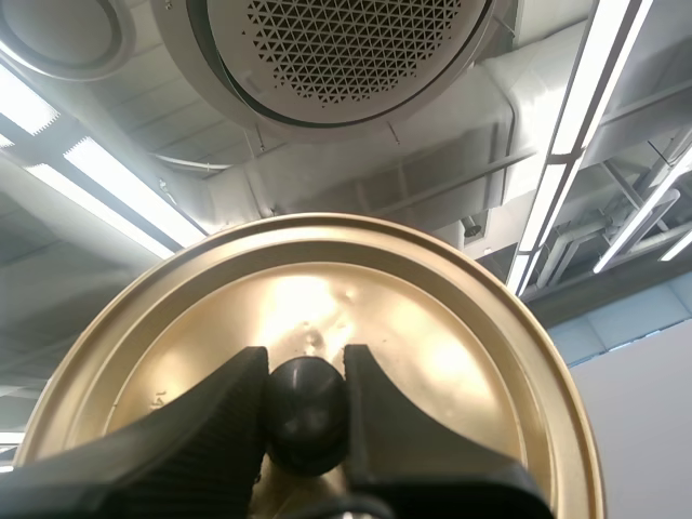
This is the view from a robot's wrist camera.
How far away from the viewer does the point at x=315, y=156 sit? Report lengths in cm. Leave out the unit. 212.4
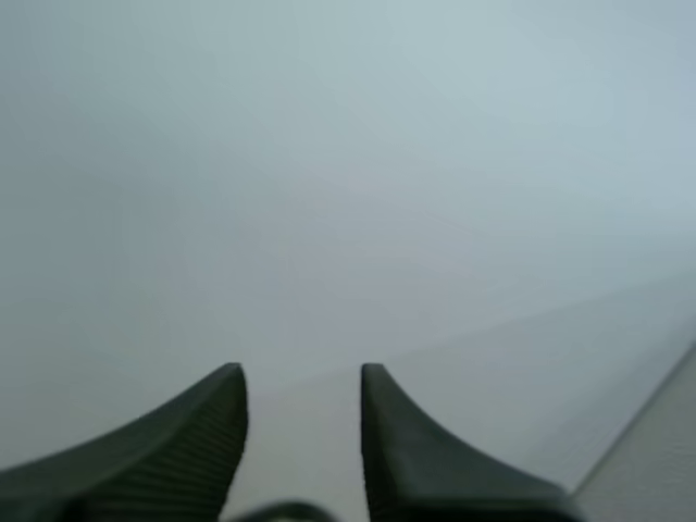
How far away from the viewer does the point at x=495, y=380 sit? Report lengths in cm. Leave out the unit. 43.1
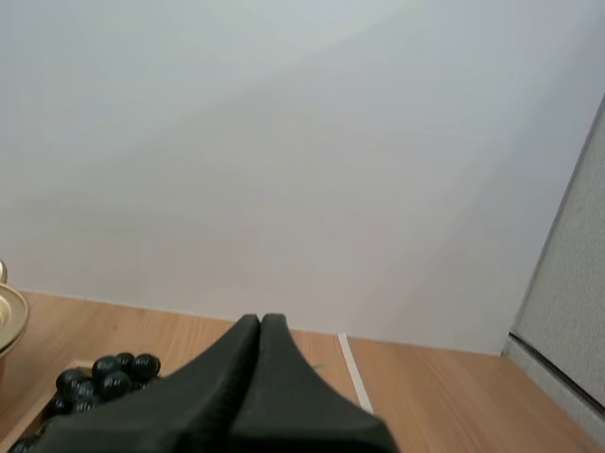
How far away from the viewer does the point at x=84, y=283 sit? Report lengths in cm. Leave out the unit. 47.3
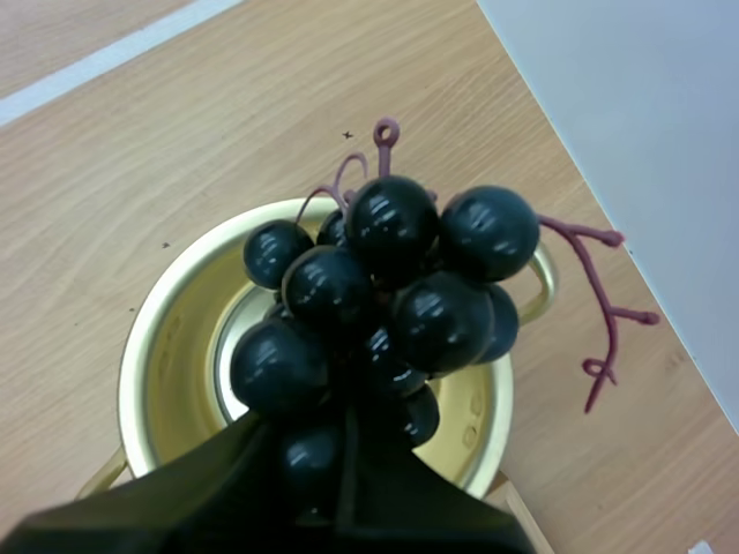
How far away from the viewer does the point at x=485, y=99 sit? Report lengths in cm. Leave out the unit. 27.9
